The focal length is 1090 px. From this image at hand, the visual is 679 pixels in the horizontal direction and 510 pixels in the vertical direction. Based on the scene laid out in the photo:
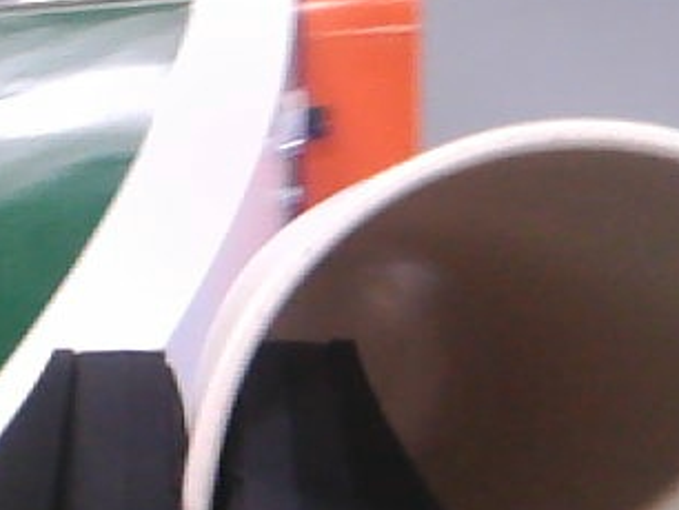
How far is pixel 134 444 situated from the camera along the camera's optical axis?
0.098 m

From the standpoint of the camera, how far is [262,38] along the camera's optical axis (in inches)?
24.51

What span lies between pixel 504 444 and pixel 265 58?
45.0 cm

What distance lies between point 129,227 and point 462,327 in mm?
340

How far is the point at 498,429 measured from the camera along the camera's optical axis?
0.186 meters

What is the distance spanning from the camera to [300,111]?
0.675 meters

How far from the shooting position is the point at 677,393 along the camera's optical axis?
0.509 ft

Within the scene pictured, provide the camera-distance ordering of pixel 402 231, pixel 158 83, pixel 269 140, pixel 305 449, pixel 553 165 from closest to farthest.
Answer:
pixel 305 449, pixel 553 165, pixel 402 231, pixel 269 140, pixel 158 83

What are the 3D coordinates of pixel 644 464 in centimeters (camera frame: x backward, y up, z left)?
(-16.1, -2.8, -4.1)

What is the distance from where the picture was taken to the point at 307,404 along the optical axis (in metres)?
0.107

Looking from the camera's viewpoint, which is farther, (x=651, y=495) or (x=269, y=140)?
(x=269, y=140)

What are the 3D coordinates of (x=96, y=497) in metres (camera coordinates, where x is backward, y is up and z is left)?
(-0.091, -0.020, 0.020)

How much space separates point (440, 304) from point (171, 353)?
0.880 feet

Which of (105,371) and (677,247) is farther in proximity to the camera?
(677,247)

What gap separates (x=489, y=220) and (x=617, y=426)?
3.5 centimetres

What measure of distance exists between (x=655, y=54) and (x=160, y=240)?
1.682 metres

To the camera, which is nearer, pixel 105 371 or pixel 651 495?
pixel 105 371

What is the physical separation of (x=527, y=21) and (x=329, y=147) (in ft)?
4.830

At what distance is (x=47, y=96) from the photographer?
2.193 ft

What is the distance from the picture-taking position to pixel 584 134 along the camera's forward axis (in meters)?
0.113

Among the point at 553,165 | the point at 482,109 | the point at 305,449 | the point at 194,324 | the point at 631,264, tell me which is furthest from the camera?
the point at 482,109

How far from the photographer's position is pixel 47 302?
0.545m

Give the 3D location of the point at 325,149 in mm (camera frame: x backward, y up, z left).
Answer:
(-716, 69, 9)
